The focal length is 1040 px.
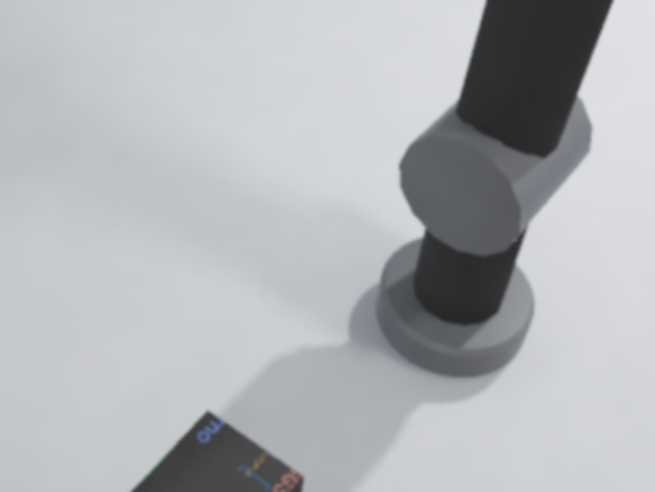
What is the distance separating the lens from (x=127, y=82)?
972 millimetres

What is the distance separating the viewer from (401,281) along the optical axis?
0.796m

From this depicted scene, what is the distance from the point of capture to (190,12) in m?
1.051

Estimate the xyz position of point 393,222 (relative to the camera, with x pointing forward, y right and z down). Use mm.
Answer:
(884, 56, -20)

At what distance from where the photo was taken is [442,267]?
0.738m

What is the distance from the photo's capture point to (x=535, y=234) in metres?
0.890

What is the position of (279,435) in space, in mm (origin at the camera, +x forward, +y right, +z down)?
(739, -34, 133)

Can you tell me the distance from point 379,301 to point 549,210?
0.205 metres

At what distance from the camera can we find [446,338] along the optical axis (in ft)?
2.508

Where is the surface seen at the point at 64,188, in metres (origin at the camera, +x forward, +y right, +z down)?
(0.875, -0.223, -0.048)

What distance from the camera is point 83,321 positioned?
78.8 centimetres

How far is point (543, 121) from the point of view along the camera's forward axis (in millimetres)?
623

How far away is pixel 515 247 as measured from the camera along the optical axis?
0.724 m
